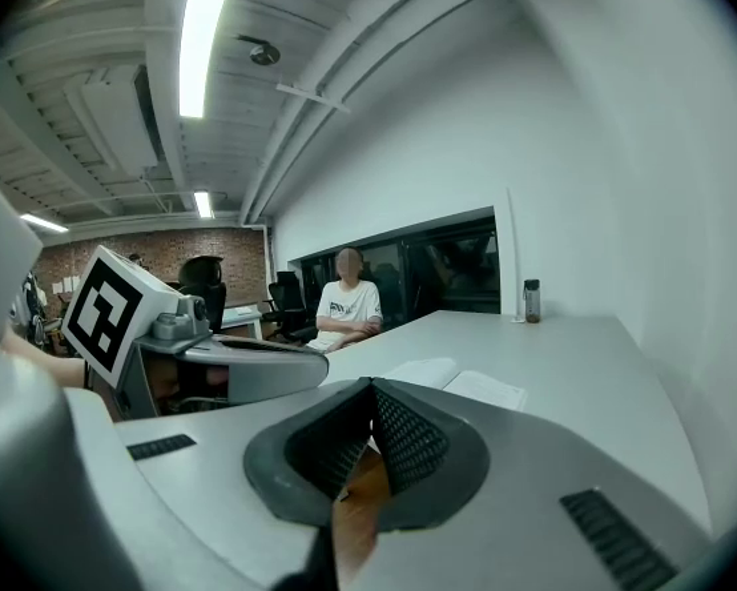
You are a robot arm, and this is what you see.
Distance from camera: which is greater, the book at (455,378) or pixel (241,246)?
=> pixel (241,246)
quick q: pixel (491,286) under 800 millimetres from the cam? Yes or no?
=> no
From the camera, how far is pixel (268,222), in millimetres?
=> 4112 millimetres
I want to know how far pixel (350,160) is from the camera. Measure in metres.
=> 1.770 metres
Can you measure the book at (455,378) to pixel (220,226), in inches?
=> 200.0 inches
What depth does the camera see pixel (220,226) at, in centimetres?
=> 371.4 centimetres
